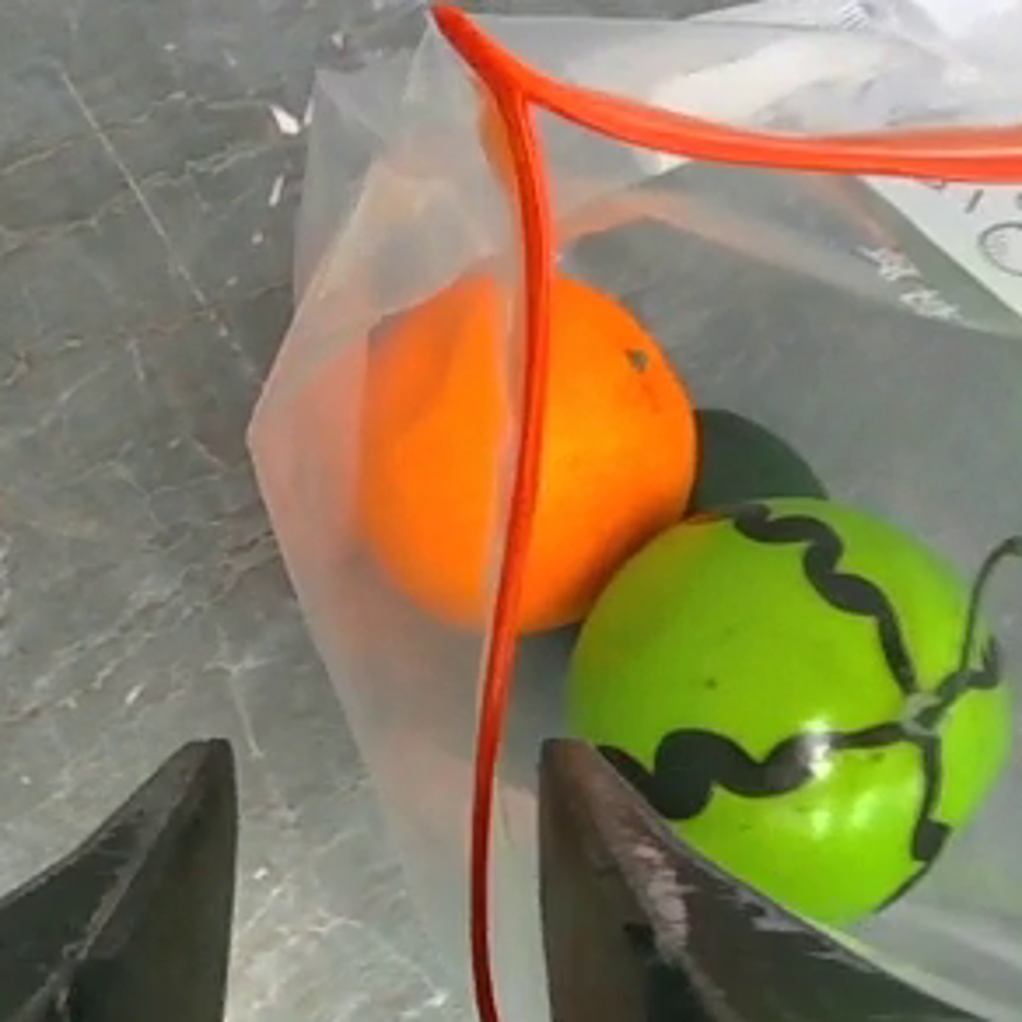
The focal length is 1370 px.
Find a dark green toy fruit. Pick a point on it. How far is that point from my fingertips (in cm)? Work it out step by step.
Where the fingertips would meet: pixel (381, 769), depth ≈ 14.9 cm
Dark green toy fruit: pixel (789, 666), depth ≈ 23.4 cm
Forward = object depth − fingertip depth = 23.4 − 14.9 = 8.5 cm
Right of the fingertips ≈ 6.9 cm
Down from the fingertips ≈ -0.7 cm
Straight-line distance = √(forward² + right² + down²) = √(8.5² + 6.9² + (-0.7)²) = 11.0 cm
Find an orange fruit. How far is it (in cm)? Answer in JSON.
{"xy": [617, 411], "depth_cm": 26.1}
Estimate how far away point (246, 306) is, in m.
0.321
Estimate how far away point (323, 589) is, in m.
0.326
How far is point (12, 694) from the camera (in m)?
0.294
